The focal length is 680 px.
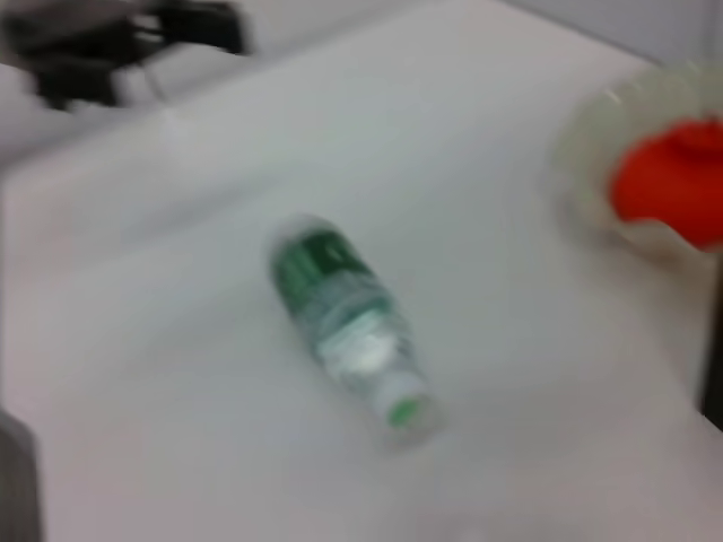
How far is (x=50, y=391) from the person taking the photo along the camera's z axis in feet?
1.557

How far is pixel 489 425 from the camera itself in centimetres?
37.5

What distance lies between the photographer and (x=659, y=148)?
0.426m

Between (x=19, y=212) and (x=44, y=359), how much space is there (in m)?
0.233

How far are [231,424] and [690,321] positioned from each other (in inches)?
10.89

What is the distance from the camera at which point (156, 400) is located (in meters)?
0.446

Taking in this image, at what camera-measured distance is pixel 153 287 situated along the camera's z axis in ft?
1.756

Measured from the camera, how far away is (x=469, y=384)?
398mm

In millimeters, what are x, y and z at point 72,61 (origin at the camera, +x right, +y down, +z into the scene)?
(-167, -119, 388)

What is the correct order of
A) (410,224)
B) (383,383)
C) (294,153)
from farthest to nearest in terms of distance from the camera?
1. (294,153)
2. (410,224)
3. (383,383)

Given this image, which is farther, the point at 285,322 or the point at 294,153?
the point at 294,153

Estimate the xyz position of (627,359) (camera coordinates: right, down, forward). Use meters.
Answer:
(0.145, 0.049, 0.386)

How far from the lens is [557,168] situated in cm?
53.0

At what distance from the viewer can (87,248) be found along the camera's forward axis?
1.960 ft

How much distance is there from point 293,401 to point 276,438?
27 millimetres

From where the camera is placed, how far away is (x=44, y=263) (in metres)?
0.594

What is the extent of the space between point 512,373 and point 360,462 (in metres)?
0.101

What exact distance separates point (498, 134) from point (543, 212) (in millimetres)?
117

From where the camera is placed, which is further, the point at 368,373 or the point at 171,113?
the point at 171,113

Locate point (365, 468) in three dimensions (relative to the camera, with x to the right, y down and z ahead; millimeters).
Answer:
(-2, 106, 372)

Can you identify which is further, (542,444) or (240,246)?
(240,246)

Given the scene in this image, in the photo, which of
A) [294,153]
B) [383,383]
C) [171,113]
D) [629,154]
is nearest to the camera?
[383,383]

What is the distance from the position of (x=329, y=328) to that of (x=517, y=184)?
0.218m
